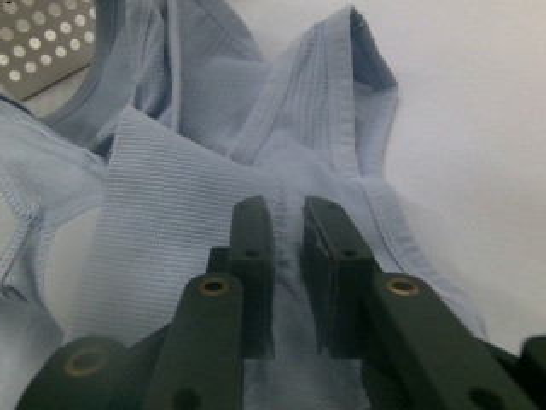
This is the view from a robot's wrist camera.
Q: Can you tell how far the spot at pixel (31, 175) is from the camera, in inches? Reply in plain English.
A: The range from the camera to the spot at pixel (31, 175) is 6.1 in.
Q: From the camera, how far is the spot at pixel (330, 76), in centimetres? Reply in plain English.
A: The spot at pixel (330, 76) appears at a camera distance of 20.2 cm.
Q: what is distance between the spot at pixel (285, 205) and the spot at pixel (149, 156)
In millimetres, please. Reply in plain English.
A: A straight line from the spot at pixel (285, 205) to the spot at pixel (149, 156) would be 57 mm long.
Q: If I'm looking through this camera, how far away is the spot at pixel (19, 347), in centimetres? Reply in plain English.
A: Relative to the camera, the spot at pixel (19, 347) sits at a depth of 17.4 cm.
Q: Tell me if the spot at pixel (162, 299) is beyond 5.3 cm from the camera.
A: Yes
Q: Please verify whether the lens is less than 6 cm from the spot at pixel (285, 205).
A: No
